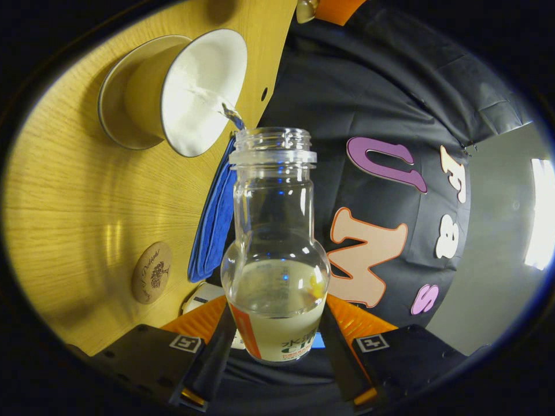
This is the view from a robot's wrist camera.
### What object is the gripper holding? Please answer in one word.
Bottle

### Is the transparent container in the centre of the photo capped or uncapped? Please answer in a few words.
It is uncapped.

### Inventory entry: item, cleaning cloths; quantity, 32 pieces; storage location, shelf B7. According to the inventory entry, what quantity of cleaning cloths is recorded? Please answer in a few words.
32 pieces

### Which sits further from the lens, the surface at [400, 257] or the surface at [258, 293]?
The surface at [400, 257].

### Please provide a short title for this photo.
Robot Gripper Pouring Liquid

